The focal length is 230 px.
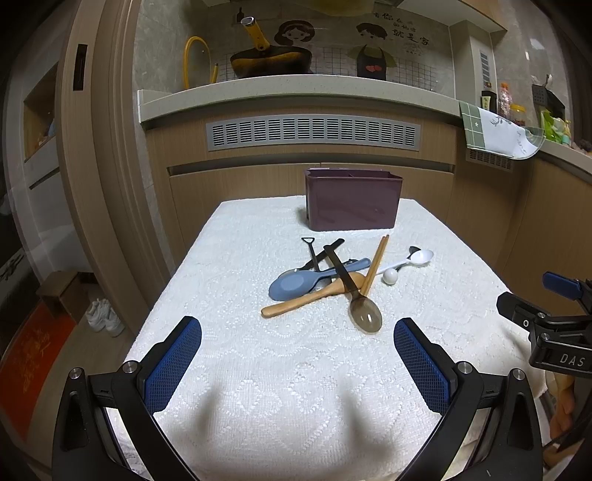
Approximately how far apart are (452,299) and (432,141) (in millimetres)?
508

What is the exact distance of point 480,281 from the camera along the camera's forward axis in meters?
0.28

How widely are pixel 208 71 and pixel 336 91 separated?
0.64 m

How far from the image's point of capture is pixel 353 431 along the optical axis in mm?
133

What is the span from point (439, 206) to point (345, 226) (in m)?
0.43

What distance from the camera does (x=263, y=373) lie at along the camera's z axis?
0.19m

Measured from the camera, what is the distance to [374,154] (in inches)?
21.94

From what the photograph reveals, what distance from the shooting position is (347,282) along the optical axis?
0.28m

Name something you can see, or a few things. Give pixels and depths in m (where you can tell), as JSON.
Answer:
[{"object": "purple holder bin", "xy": [353, 201], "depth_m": 0.401}, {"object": "smoky translucent brown spoon", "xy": [364, 314], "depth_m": 0.237}, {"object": "wooden spoon", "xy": [307, 298], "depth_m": 0.266}, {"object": "white spoon", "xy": [421, 257], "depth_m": 0.334}, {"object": "white lace tablecloth", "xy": [229, 370]}, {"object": "blue rice paddle", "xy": [296, 282], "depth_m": 0.277}]

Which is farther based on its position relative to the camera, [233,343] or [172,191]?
[172,191]

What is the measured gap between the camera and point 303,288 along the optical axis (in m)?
0.27

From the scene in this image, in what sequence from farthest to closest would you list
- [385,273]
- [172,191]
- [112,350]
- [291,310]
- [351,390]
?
[112,350] → [172,191] → [385,273] → [291,310] → [351,390]

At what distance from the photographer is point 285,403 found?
0.16 m

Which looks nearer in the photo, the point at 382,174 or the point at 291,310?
the point at 291,310

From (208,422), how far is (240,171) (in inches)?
22.57

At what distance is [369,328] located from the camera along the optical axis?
0.23 meters

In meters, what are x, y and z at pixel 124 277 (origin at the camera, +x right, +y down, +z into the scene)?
(-0.508, 0.081, 0.528)

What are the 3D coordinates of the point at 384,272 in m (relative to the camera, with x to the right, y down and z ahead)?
(0.122, 0.032, 0.300)
